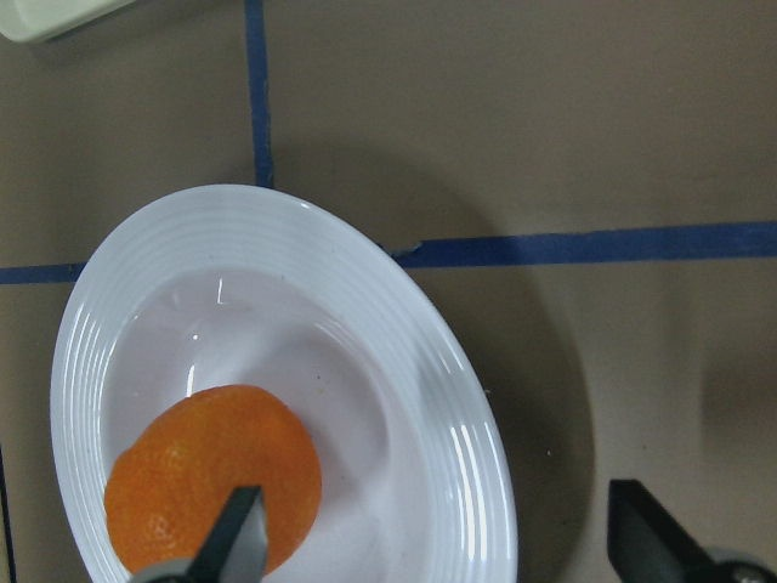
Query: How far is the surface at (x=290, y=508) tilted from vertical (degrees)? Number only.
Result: 3
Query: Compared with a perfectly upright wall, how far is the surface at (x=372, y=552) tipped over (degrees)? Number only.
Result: 67
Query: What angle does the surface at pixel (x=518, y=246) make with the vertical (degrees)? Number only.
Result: 90
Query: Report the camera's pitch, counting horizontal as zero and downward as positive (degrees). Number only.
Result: 60
